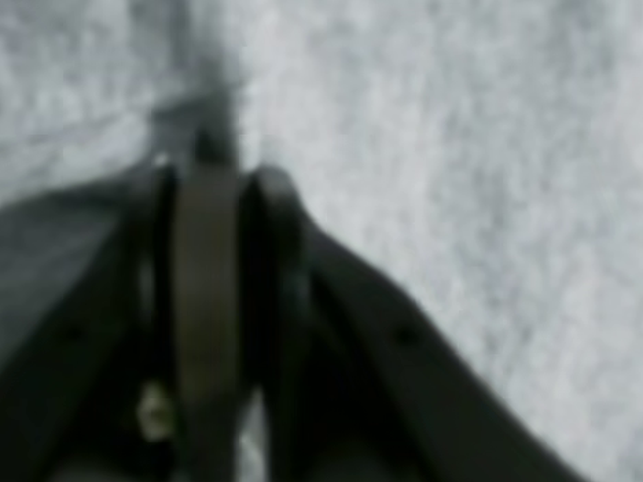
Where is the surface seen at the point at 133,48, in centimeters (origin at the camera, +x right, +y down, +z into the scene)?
(-2.9, -2.9, 11.4)

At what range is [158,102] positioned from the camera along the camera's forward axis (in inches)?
4.56

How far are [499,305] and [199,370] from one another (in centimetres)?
6.8

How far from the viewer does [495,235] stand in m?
0.14

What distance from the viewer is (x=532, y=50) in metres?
0.14

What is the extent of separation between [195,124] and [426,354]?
5.7cm

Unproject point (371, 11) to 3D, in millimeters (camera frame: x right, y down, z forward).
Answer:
(8, -37, 125)

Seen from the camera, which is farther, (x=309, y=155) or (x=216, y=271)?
(x=309, y=155)

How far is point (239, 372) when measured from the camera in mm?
96

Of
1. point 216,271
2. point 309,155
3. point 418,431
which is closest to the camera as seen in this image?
point 418,431

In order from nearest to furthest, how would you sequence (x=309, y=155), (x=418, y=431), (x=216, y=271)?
1. (x=418, y=431)
2. (x=216, y=271)
3. (x=309, y=155)

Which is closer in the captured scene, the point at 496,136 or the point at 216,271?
the point at 216,271

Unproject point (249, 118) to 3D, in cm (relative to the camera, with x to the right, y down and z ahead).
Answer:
(-1.2, -1.9, 12.1)

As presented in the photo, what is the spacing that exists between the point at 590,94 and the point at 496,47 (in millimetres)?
20

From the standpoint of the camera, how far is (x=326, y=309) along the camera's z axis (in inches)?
3.59

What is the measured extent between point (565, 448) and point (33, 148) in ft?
0.37

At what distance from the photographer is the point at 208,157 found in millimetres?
120

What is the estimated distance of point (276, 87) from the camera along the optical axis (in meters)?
0.12

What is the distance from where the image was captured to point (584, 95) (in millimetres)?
139

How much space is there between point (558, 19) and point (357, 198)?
46 millimetres

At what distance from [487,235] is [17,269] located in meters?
0.08

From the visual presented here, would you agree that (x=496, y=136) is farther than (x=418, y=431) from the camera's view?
Yes

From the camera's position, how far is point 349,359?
0.274 ft
